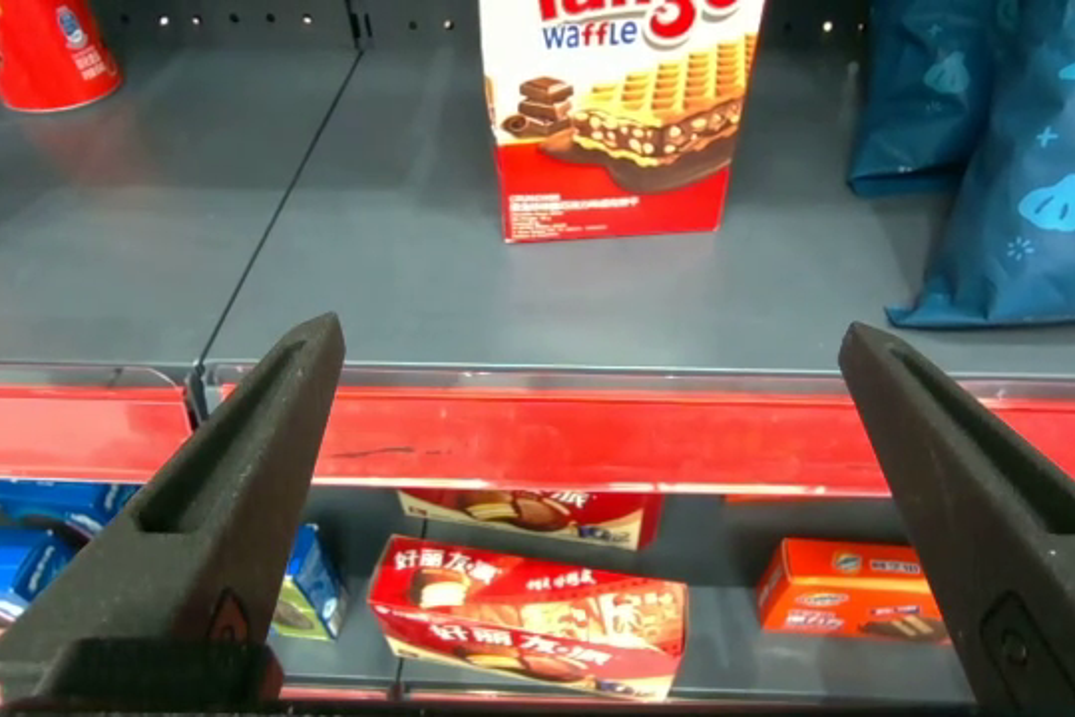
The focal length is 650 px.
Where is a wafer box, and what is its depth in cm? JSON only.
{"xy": [614, 110], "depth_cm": 25.3}
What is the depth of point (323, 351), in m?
0.11
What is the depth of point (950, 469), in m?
0.09
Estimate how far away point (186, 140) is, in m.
0.36
